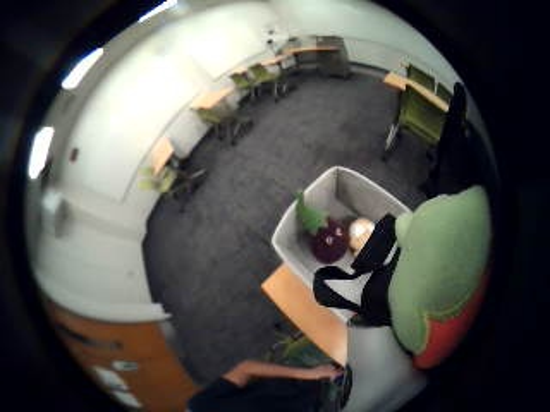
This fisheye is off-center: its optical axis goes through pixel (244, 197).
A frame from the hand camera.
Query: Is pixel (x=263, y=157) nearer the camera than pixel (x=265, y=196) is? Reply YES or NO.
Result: NO
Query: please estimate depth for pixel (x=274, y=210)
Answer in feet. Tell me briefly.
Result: Maybe 4.4 feet.
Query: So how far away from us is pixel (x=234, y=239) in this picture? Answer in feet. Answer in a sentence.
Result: I'd say 4.8 feet.
